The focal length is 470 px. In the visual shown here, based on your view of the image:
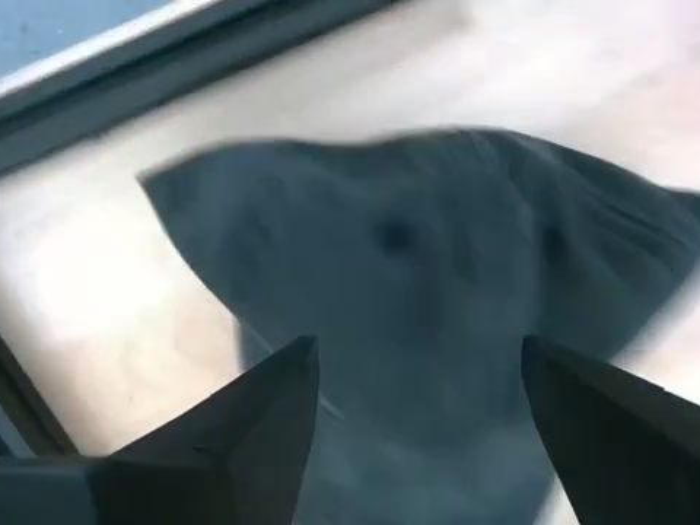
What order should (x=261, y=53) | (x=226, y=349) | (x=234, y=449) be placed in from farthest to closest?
(x=226, y=349)
(x=261, y=53)
(x=234, y=449)

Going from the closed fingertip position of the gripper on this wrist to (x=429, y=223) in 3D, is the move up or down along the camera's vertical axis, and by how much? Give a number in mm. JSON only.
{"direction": "up", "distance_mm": 36}

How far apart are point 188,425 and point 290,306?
129 mm

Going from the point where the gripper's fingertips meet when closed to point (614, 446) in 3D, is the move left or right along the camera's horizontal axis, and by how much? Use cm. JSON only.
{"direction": "right", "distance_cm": 2.5}

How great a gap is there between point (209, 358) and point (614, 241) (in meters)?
0.18

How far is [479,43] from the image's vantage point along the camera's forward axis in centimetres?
17.9

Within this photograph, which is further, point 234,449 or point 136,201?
point 136,201

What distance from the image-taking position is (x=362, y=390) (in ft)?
0.67

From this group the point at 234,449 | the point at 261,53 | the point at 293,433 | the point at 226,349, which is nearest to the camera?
the point at 234,449

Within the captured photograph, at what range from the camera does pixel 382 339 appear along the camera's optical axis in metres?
0.20

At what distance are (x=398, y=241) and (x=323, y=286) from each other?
0.119 ft

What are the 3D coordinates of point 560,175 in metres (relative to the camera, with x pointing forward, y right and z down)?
(0.188, 0.086, -0.035)

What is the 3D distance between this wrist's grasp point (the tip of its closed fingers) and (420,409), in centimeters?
10.9

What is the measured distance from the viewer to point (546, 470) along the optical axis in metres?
0.22

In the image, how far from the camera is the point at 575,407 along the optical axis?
8.0 cm

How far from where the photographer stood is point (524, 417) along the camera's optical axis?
0.21 metres

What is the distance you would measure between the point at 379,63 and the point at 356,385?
132mm

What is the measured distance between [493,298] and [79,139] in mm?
174

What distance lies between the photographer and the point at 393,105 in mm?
183

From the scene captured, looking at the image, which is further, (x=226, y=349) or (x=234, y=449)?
(x=226, y=349)

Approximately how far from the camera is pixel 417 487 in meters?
0.22

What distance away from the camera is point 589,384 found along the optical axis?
7.6cm

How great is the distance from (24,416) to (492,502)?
20.4 centimetres

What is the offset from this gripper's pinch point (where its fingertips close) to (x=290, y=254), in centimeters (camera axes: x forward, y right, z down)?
(8.2, -3.9, -2.3)

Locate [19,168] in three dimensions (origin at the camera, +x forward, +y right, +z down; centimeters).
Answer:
(17.9, -12.2, -3.5)

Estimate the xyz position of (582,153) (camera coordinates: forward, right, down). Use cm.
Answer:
(19.0, 9.6, -4.5)

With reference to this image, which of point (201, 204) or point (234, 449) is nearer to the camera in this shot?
point (234, 449)
